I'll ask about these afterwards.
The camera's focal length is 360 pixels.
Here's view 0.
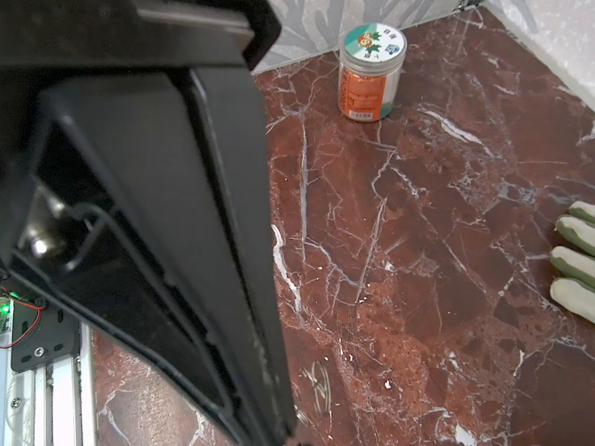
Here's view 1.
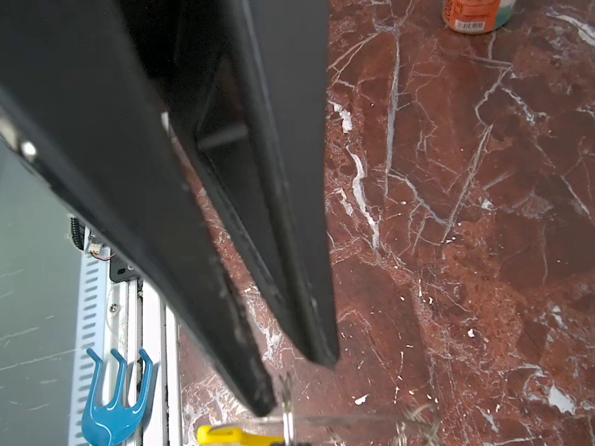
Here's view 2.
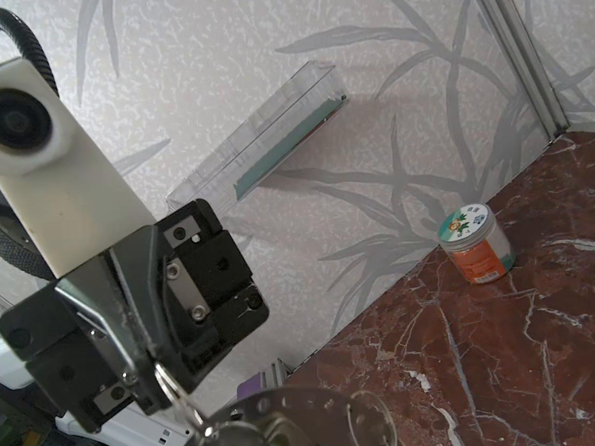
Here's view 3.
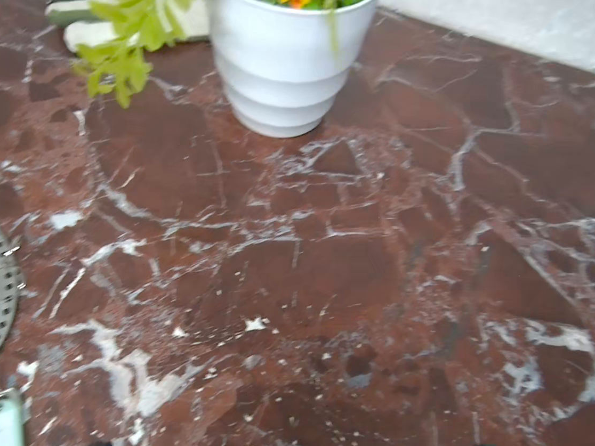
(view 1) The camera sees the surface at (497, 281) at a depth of 337mm.
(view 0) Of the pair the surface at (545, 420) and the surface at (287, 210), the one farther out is the surface at (287, 210).
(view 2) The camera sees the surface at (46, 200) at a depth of 150mm.
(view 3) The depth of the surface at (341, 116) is 352mm.
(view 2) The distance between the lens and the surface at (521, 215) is 615mm.
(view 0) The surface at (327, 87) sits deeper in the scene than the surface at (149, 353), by 495mm.
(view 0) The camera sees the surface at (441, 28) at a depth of 641mm.
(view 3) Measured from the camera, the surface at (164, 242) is 261mm away.
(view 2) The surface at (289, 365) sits 817mm from the camera.
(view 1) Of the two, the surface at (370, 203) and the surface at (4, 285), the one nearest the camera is the surface at (370, 203).
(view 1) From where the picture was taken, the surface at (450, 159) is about 401mm away.
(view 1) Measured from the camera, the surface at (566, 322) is 311mm away.
